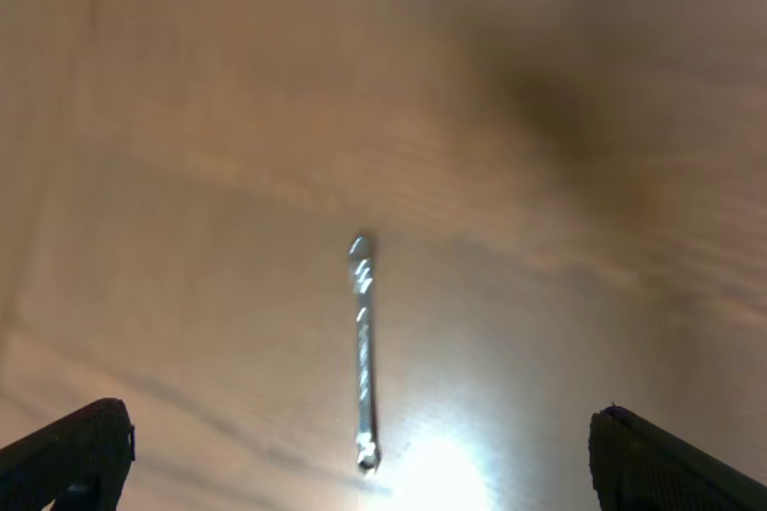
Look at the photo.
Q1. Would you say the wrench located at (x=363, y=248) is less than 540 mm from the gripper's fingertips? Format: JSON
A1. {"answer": true}

